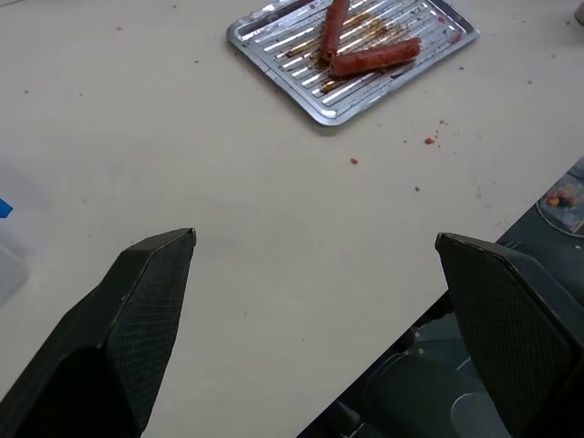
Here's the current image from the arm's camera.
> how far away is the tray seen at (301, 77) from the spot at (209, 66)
About 9 cm, straight-line.
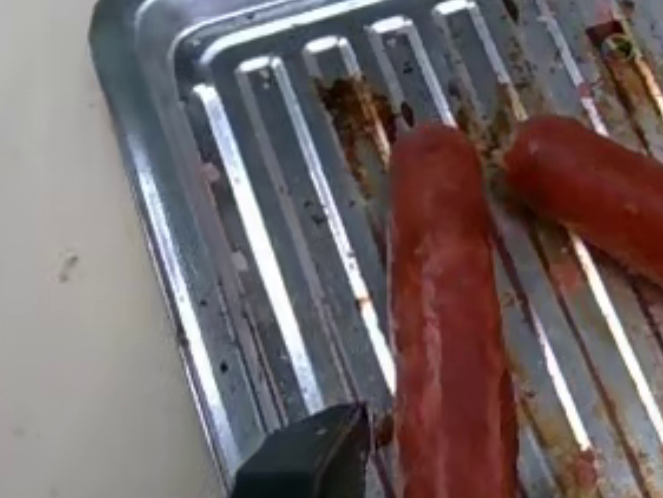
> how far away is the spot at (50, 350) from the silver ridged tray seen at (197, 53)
About 6 cm, straight-line.
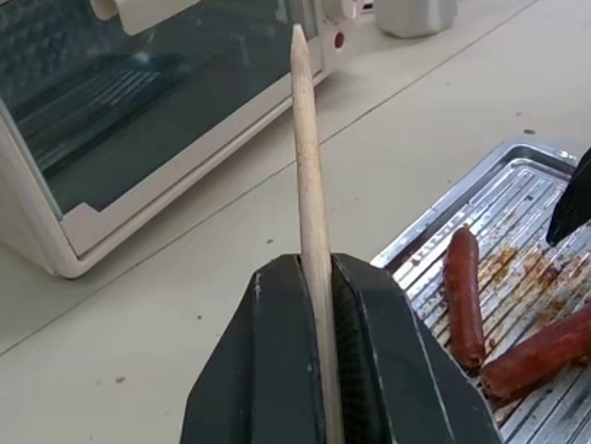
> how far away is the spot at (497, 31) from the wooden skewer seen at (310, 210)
About 54 cm, straight-line.
